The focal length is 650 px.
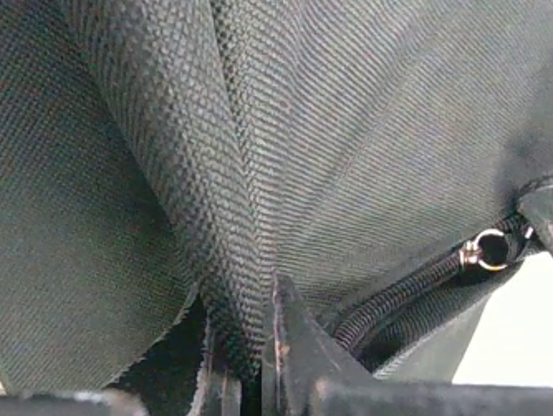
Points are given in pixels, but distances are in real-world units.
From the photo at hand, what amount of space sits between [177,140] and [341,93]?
0.193 feet

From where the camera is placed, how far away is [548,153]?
23.3 cm

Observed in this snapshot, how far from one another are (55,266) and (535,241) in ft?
0.466

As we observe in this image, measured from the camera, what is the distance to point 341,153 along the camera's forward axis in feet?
0.505

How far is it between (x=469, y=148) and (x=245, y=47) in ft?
0.345

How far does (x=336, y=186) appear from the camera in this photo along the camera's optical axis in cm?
15.6

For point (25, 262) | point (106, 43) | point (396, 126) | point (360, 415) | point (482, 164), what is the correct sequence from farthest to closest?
point (482, 164)
point (396, 126)
point (25, 262)
point (106, 43)
point (360, 415)

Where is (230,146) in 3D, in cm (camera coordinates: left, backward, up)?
(0.7, -10.6, 1.0)

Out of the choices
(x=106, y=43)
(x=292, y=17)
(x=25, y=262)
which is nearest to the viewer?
(x=106, y=43)

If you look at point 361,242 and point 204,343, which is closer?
point 204,343

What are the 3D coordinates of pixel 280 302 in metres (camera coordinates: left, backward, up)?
(-0.001, -0.116, -0.017)

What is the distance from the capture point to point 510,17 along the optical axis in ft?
0.632

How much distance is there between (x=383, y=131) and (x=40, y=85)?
83mm

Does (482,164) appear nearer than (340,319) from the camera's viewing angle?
No

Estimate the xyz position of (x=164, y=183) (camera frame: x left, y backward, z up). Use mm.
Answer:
(18, -102, 4)

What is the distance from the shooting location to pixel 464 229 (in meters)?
0.205

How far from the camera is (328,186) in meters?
0.154

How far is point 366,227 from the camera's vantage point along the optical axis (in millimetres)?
170

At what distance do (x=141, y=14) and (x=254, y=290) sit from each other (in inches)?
1.83

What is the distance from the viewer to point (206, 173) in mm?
102

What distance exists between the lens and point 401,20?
15.8cm

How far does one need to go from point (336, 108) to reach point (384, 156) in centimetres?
2.5
